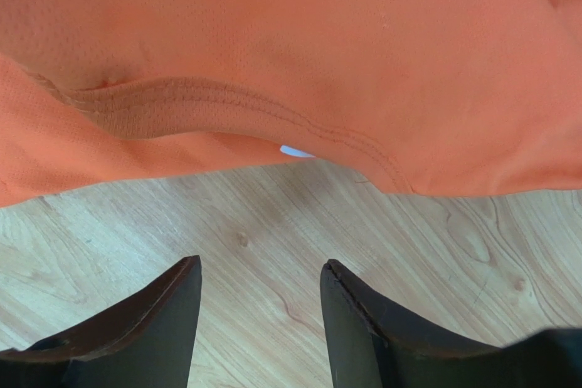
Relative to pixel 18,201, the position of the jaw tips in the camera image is lower.
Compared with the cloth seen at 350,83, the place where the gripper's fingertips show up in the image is lower.
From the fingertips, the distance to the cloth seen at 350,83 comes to 3.3 inches.
